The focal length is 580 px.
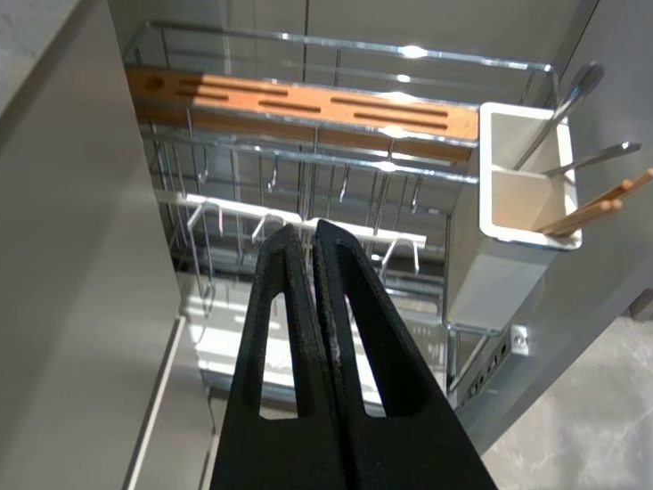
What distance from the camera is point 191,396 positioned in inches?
27.07

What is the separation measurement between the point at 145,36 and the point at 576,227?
46.8 centimetres

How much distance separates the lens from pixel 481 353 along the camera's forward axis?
2.355 ft

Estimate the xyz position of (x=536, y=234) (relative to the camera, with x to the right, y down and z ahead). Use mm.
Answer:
(167, -8, 491)

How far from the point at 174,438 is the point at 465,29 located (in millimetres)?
571

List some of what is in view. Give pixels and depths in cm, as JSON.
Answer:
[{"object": "rack", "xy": [311, 147], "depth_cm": 59.7}, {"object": "cup", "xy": [516, 200], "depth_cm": 52.6}]

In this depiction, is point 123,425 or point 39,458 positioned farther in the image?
point 123,425

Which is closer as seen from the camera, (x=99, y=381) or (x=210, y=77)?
(x=99, y=381)

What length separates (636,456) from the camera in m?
0.942

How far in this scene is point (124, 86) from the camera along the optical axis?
37.0cm

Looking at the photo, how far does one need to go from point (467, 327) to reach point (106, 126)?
0.424 meters

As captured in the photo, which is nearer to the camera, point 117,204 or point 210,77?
point 117,204

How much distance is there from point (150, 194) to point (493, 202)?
0.964 feet

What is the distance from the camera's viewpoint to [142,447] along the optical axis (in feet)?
1.736

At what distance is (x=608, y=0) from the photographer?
0.580m

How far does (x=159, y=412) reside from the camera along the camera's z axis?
564mm

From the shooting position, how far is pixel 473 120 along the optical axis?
57.8cm

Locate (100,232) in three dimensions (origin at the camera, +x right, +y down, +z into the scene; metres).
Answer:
(-0.149, -0.008, 0.364)
